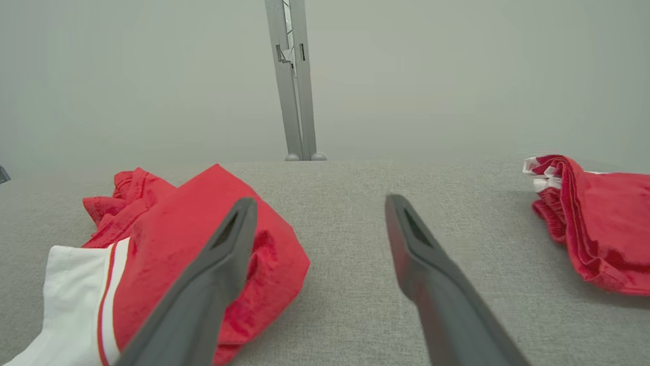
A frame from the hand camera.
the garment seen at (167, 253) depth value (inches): 8.9
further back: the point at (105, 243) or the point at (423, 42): point at (423, 42)
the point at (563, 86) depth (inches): 26.2
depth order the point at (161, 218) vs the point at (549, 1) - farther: point at (549, 1)
